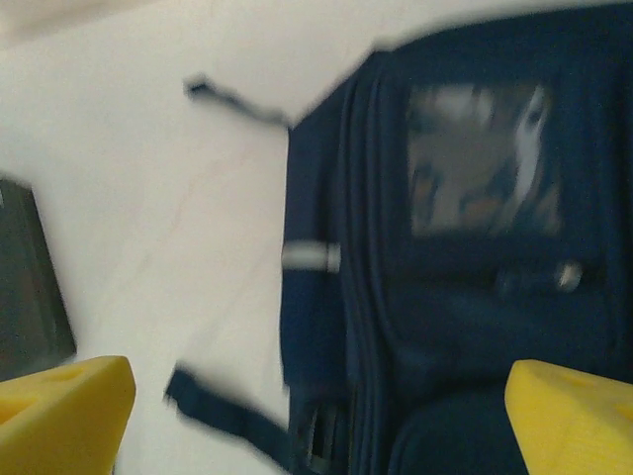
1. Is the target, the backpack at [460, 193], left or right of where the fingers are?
right
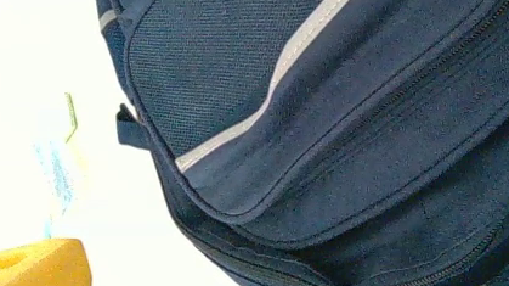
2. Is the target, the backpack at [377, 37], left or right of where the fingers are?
right
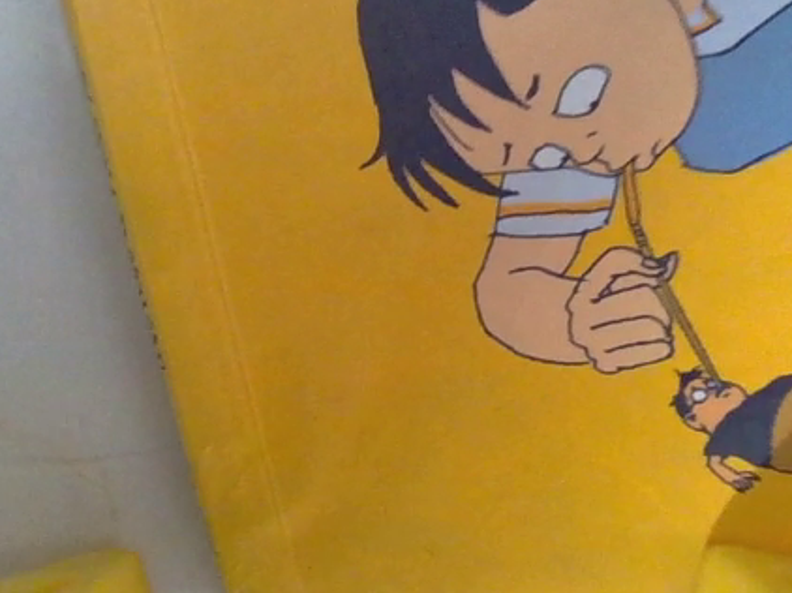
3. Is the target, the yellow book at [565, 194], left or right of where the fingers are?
right
